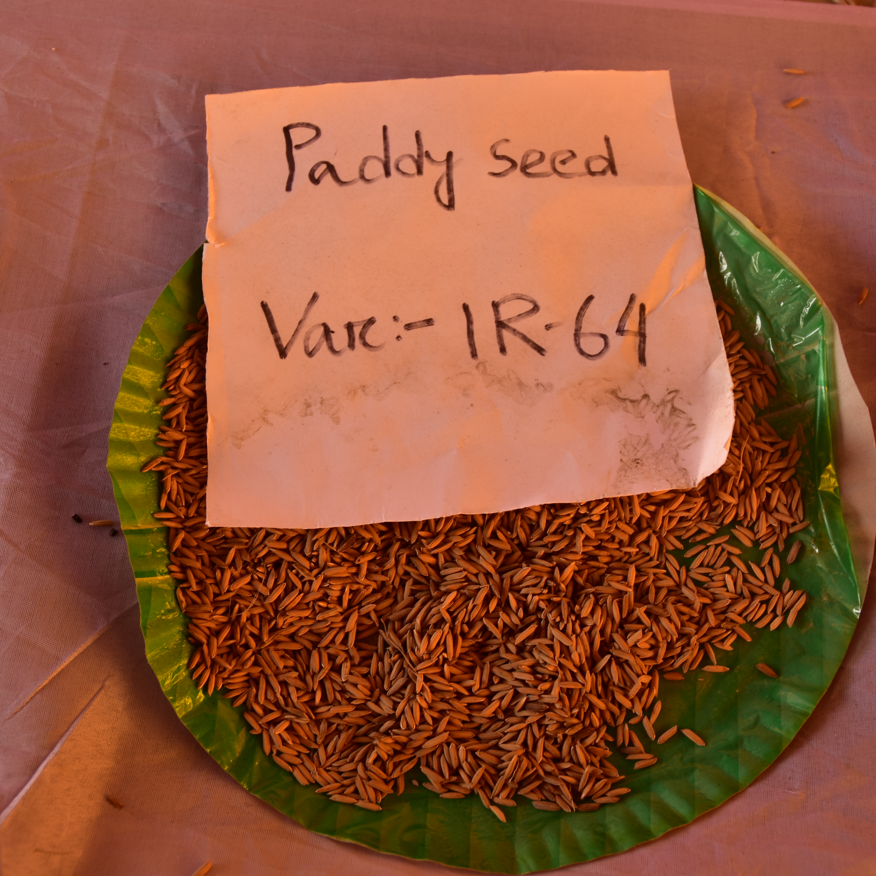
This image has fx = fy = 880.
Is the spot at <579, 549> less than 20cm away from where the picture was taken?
Nope.
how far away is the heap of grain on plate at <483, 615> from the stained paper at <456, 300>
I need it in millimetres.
The distance is about 102mm.
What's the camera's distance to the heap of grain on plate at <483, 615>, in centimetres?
Roughly 26.7cm from the viewpoint.
